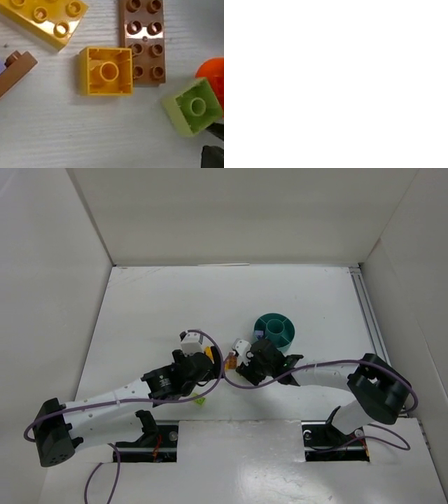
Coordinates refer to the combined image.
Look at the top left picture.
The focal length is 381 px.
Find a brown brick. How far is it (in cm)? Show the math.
Location: (142, 38)
Endpoints: (119, 40), (164, 40)
Apparent span = 164 − 119 = 45 px
Physical span ≈ 3.3 cm
Depth = focal length × physical span / apparent span = 381 × 3.3 / 45 = 27.9 cm
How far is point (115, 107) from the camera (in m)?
0.274
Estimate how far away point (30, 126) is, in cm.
25.4
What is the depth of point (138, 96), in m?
0.280
